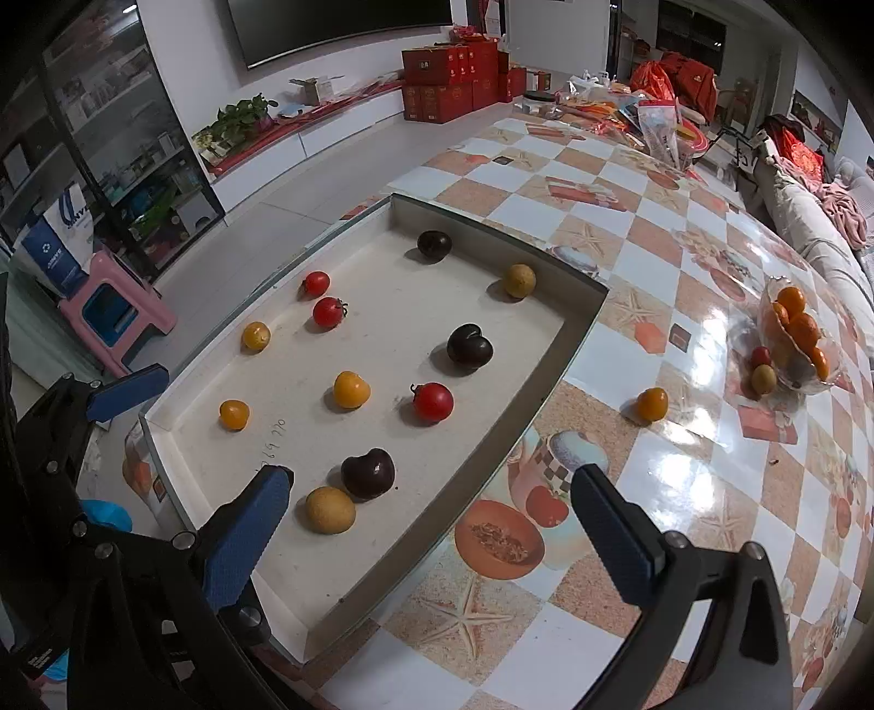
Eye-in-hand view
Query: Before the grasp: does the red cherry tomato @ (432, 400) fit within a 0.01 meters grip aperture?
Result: no
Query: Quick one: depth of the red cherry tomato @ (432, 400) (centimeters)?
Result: approximately 18.6 centimeters
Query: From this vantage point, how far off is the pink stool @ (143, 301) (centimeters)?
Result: approximately 91.3 centimeters
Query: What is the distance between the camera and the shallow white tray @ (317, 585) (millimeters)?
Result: approximately 152 millimeters
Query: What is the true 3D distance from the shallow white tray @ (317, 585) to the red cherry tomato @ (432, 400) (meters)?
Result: approximately 0.126 meters
